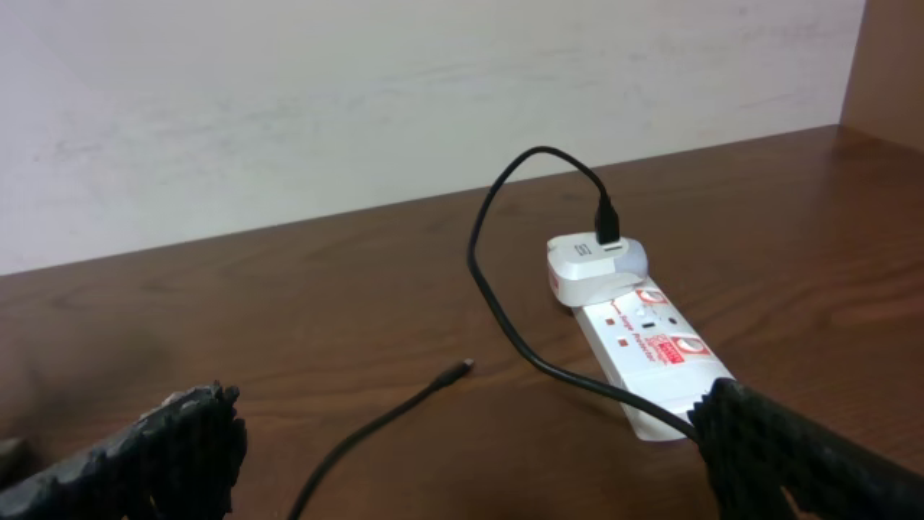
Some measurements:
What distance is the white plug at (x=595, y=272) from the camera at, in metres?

Looks like 0.330 metres.

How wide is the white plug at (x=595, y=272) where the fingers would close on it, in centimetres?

I'd put it at 6.9 centimetres.

